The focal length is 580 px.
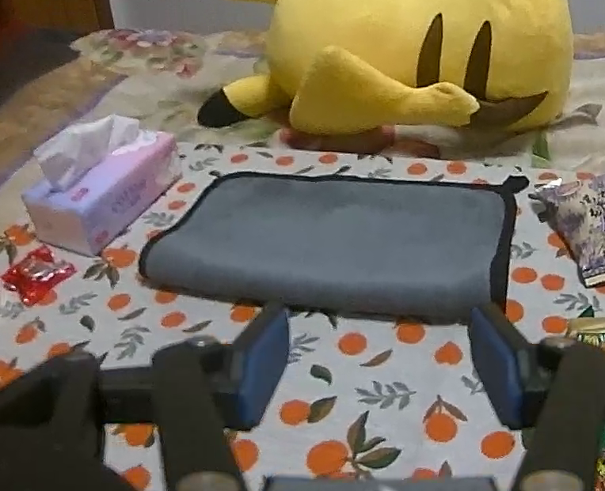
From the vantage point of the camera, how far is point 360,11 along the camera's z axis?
63.4 centimetres

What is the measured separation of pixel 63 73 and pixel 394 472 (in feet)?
2.91

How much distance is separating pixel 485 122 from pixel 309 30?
0.758 ft

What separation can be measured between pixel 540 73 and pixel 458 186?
18.3 cm

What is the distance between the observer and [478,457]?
0.32 m

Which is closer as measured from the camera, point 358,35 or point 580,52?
point 358,35

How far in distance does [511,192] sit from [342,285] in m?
0.21

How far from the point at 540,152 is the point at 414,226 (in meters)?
0.24

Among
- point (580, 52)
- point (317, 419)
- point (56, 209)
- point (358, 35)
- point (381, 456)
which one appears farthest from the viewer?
point (580, 52)

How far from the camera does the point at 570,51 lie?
59.7 centimetres

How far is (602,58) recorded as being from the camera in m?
0.79

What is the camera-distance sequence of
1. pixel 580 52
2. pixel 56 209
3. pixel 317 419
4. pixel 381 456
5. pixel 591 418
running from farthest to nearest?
pixel 580 52, pixel 56 209, pixel 317 419, pixel 381 456, pixel 591 418

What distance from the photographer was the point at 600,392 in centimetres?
7.5

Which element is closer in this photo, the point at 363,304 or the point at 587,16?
the point at 363,304

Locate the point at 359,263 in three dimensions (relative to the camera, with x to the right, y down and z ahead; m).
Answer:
(0.045, 0.014, 0.461)

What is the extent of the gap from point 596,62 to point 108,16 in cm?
174.2

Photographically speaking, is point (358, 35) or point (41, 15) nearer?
point (358, 35)

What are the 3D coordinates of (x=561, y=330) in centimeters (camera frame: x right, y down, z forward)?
(18.4, 6.5, 39.0)

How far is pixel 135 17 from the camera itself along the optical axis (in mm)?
1996

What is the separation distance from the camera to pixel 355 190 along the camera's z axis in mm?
569

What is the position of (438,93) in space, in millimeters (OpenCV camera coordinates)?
(145, -163, 603)

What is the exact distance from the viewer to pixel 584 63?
78.5 centimetres

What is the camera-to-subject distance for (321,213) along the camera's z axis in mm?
536
